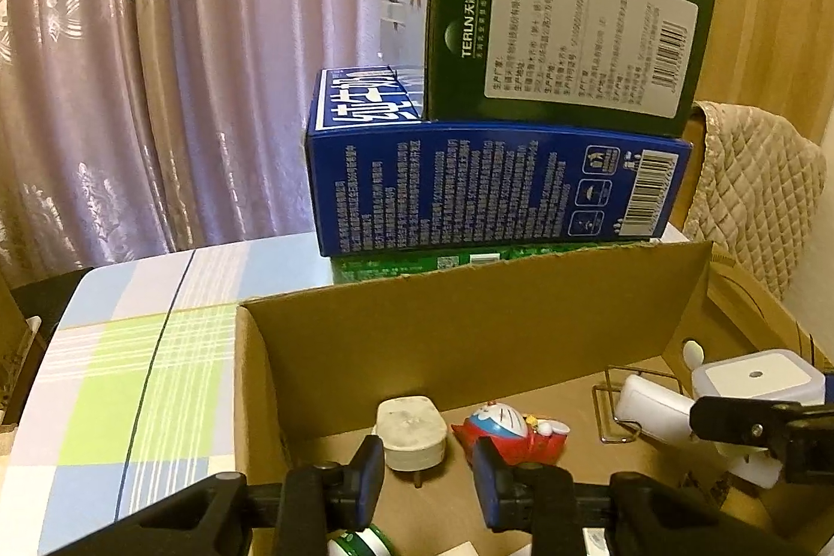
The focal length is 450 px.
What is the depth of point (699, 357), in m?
0.328
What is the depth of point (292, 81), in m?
1.024
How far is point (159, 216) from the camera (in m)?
1.139
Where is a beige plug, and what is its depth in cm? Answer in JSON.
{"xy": [410, 432], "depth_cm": 26.7}
